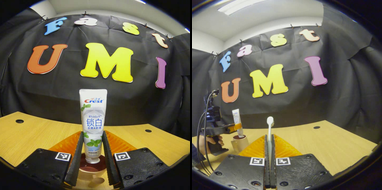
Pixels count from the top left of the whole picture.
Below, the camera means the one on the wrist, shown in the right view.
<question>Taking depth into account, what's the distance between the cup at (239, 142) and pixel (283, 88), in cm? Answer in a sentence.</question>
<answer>The 3D distance between the cup at (239, 142) and pixel (283, 88) comes to 61.2 centimeters.</answer>
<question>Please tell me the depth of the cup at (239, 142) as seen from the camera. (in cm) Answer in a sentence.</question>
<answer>The cup at (239, 142) has a depth from the camera of 27.8 centimeters.</answer>
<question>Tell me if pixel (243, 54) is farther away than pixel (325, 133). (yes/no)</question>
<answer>yes</answer>
